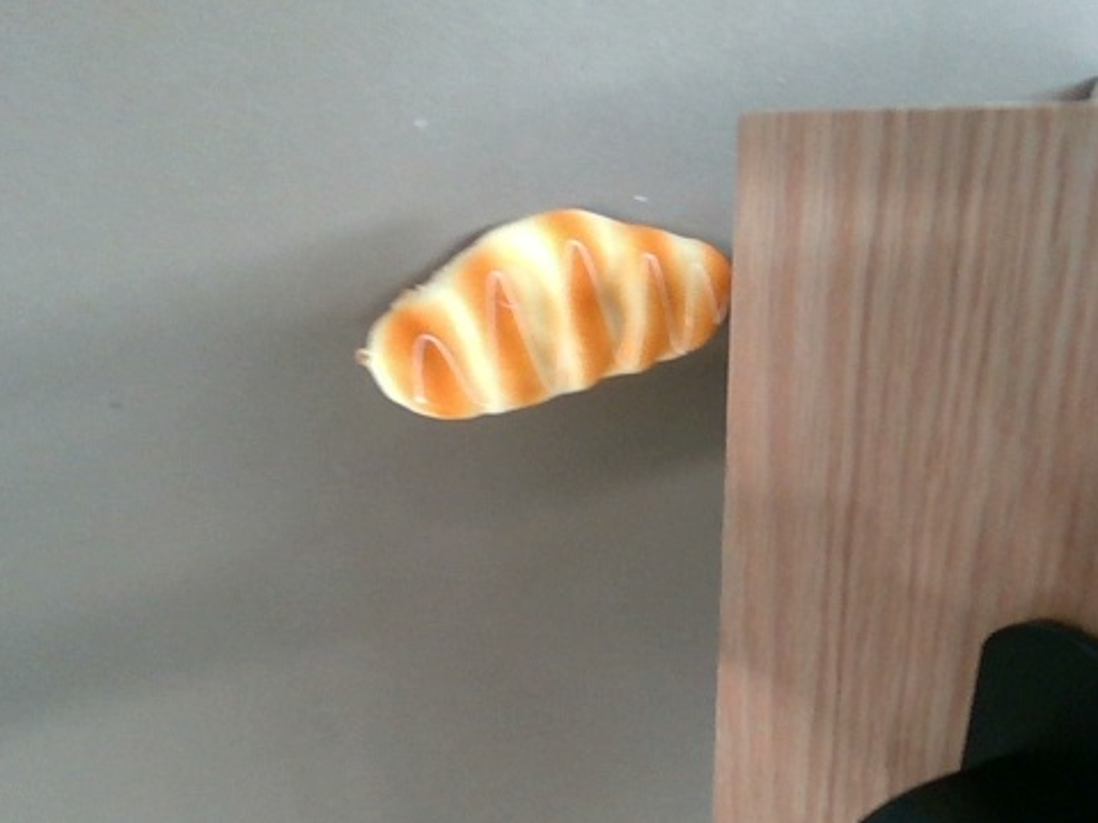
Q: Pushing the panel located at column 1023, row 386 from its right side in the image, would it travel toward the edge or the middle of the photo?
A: The middle
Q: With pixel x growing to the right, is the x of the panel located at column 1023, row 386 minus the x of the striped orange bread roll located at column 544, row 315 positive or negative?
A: Positive
